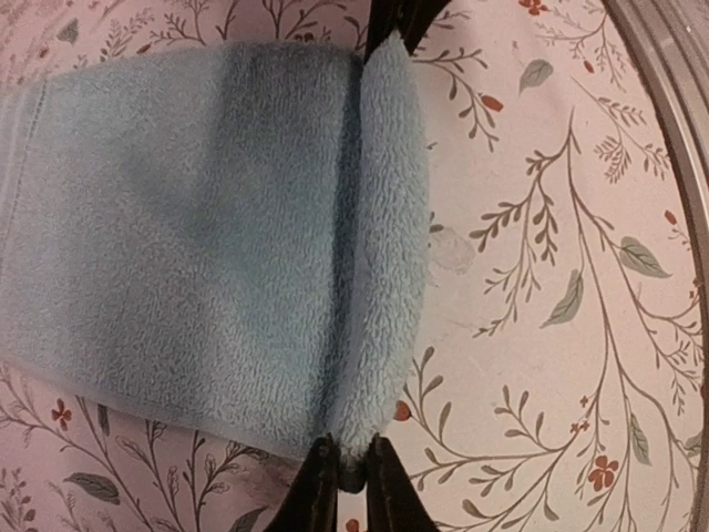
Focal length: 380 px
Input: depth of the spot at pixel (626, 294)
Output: Looks like 13.1 cm.
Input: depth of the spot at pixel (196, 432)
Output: Looks like 12.7 cm.
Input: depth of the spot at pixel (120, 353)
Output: Looks like 12.8 cm.
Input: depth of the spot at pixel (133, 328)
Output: Looks like 13.0 cm.
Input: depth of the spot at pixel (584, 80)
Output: Looks like 15.2 cm.
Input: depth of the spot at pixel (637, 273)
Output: Looks like 13.2 cm.
